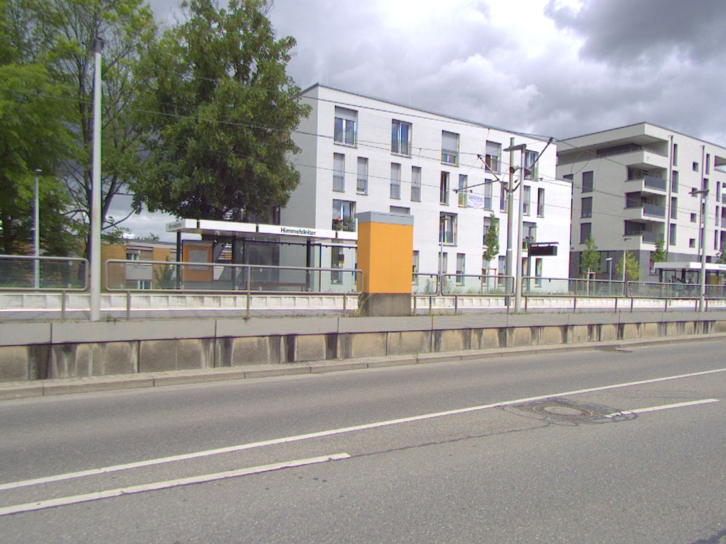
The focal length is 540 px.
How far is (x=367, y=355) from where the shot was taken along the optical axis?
407 inches

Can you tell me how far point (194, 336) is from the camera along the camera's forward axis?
8462 mm

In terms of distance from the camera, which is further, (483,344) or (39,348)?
(483,344)

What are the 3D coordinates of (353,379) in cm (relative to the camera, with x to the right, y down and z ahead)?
(-17, 165, 852)

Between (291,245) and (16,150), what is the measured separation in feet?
59.6

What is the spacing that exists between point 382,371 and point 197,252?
44.2 feet

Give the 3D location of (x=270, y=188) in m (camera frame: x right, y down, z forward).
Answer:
(-3.87, -3.32, 22.07)

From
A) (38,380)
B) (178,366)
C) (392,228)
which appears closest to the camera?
(38,380)

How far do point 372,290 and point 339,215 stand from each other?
2665 centimetres

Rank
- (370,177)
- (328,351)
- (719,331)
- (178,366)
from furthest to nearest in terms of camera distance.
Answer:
1. (370,177)
2. (719,331)
3. (328,351)
4. (178,366)

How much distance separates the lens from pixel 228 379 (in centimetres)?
819

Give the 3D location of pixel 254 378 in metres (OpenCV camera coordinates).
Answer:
(-1.73, 1.64, 8.43)

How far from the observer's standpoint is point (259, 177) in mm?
21817

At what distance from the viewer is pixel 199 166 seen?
2127 cm

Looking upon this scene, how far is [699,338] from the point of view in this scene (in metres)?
16.9

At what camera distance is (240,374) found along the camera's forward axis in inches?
330

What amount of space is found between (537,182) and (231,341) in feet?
147

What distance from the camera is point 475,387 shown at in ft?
26.5

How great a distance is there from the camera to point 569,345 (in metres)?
13.6

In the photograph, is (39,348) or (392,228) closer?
(39,348)

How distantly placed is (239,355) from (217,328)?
595 millimetres

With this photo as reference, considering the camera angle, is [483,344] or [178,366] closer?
[178,366]

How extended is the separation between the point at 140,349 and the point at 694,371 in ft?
31.9
